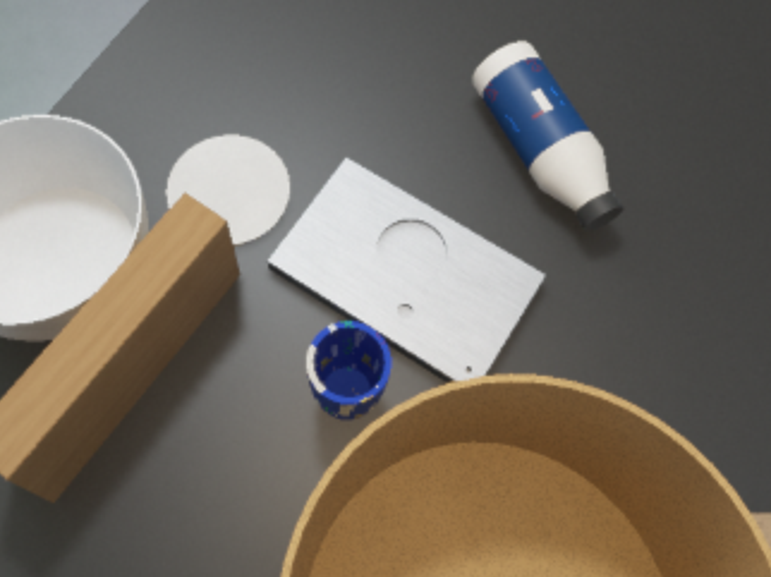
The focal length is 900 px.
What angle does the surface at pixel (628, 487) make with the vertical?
about 3°
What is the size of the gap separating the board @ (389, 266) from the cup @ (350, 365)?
about 2.2 centimetres
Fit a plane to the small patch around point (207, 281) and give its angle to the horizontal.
about 90°
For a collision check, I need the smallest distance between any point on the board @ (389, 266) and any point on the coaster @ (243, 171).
about 1.5 centimetres
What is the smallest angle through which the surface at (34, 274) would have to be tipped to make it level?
about 0°
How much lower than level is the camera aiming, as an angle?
about 69°
